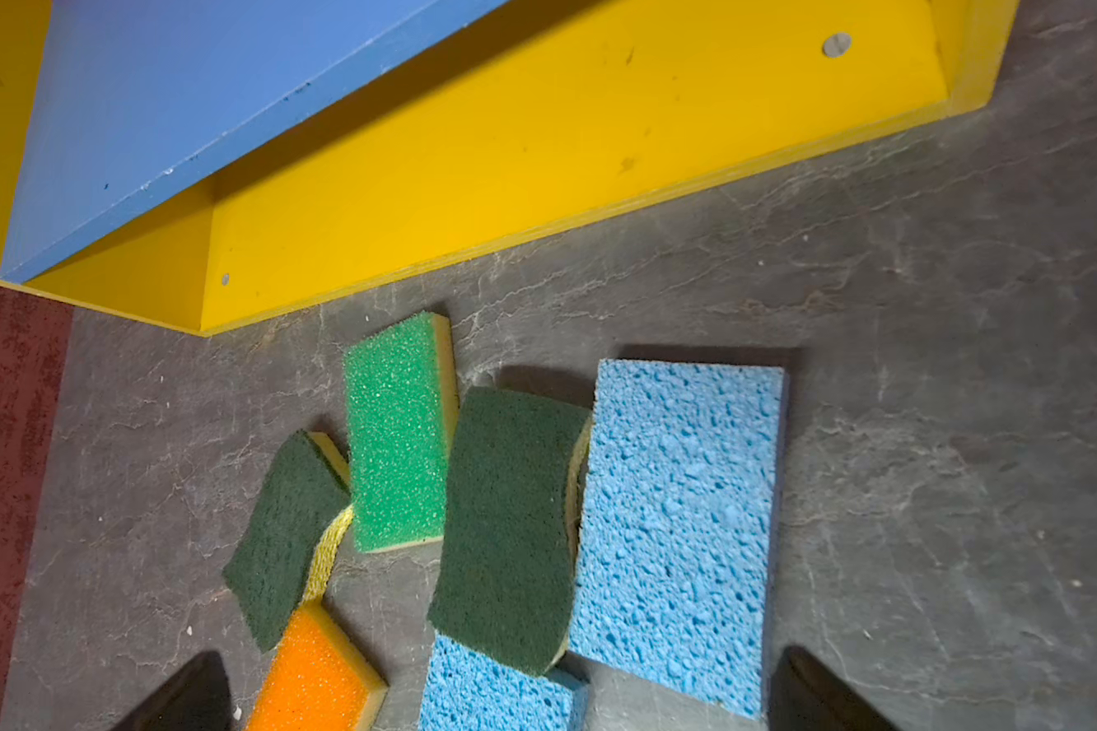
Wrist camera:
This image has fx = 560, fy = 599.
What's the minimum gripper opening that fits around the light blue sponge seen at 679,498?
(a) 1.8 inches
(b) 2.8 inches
b
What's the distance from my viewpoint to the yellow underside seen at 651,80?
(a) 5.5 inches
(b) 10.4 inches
b
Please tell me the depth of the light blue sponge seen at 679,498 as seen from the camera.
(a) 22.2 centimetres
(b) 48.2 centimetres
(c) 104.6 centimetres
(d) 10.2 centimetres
a
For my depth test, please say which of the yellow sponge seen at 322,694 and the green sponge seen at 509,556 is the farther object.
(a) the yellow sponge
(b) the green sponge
a
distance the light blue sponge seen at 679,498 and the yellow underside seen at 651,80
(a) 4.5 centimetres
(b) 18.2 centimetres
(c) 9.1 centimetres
b
